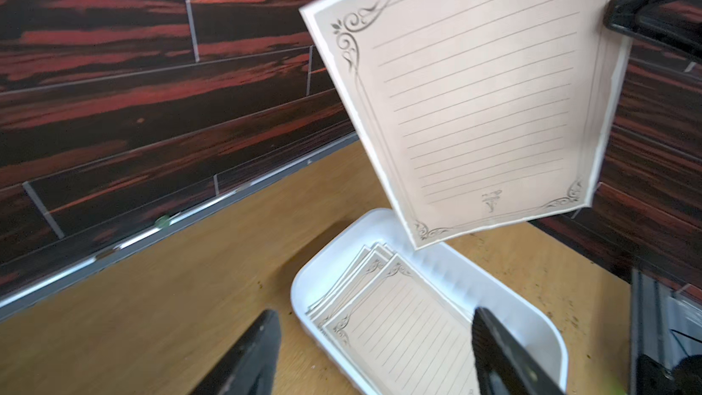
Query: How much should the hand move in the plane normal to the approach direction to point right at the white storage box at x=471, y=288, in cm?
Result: Right: 17.0 cm, down: 30.5 cm.
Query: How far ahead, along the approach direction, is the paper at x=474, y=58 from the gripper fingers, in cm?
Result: 13.3 cm.
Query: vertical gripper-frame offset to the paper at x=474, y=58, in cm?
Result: Up: 5.9 cm.
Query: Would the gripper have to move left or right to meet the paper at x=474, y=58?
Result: Right.
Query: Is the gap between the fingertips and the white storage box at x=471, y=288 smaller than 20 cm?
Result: No.
